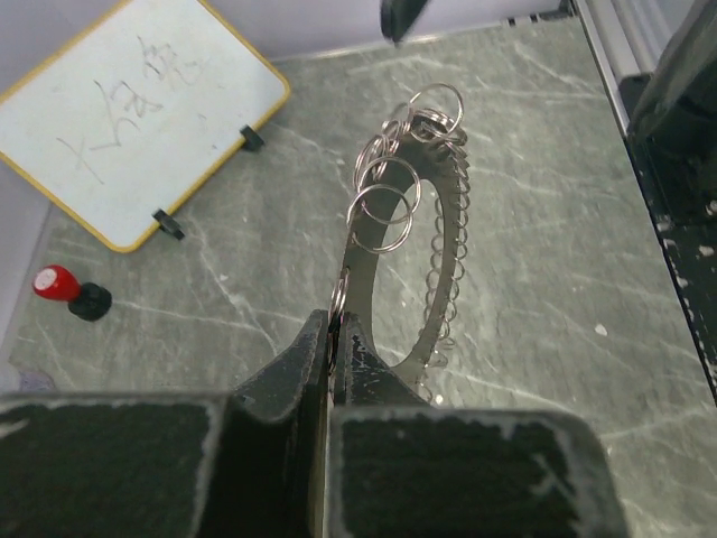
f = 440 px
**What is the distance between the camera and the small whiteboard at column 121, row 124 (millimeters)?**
504 mm

